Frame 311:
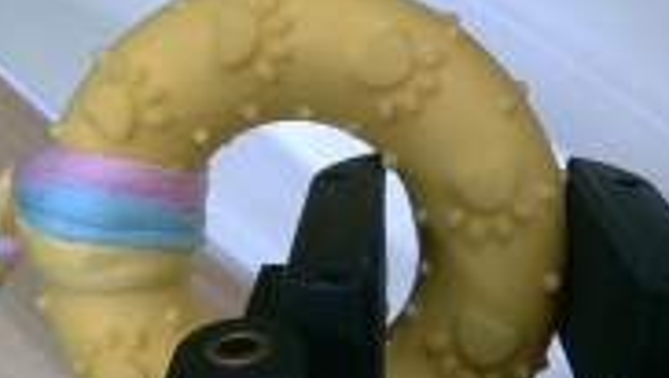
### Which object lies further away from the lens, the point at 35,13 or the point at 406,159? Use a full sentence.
Between the point at 406,159 and the point at 35,13, the one that lies farther from the camera is the point at 35,13.

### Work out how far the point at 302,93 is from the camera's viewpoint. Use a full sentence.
The camera sees the point at 302,93 at a depth of 9.5 centimeters.

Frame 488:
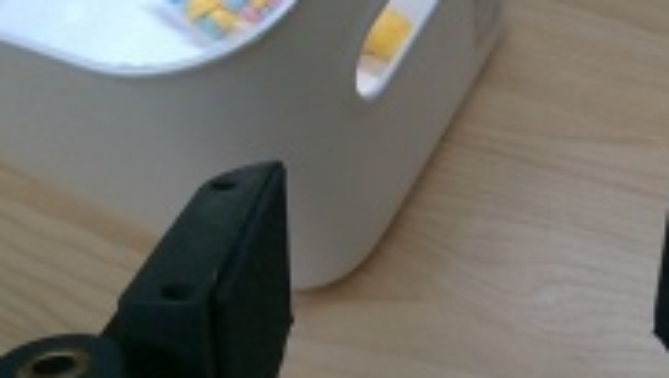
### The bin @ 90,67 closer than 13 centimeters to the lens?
no

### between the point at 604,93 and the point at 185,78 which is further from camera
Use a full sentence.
Measured from the camera, the farther of the point at 604,93 and the point at 185,78 is the point at 604,93.

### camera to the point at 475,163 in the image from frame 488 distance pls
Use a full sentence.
The camera's distance to the point at 475,163 in the image from frame 488 comes out to 31.8 centimeters.

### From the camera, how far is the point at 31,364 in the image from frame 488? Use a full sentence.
The distance from the camera to the point at 31,364 in the image from frame 488 is 7.1 centimeters.

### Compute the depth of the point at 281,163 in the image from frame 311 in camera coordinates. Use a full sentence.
The camera's distance to the point at 281,163 in the image from frame 311 comes out to 34.0 centimeters.

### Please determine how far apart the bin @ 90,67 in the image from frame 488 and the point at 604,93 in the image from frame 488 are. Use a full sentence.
The Euclidean distance from the bin @ 90,67 in the image from frame 488 to the point at 604,93 in the image from frame 488 measures 21.5 centimeters.

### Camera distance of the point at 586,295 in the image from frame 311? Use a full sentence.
The distance between the lens and the point at 586,295 in the image from frame 311 is 8.9 centimeters.

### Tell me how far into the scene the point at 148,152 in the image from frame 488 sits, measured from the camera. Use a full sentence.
In camera coordinates, the point at 148,152 in the image from frame 488 has a depth of 22.3 centimeters.

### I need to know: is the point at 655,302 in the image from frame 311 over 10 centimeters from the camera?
no

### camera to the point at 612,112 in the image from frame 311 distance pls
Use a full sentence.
Relative to the camera, the point at 612,112 in the image from frame 311 sits at a depth of 31.9 centimeters.

